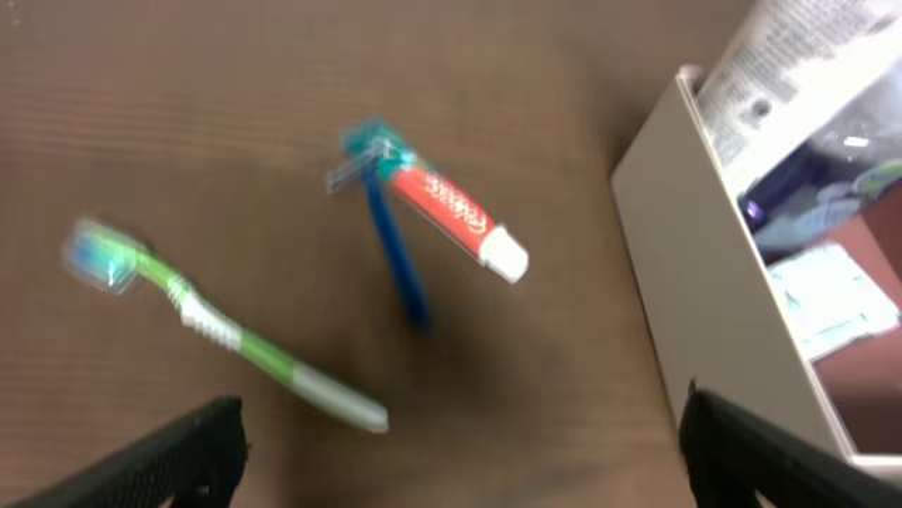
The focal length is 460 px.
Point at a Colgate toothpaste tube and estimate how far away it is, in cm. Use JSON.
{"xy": [405, 171], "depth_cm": 28.3}
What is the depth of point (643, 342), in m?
0.261
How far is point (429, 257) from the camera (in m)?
0.272
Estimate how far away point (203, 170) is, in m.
0.285
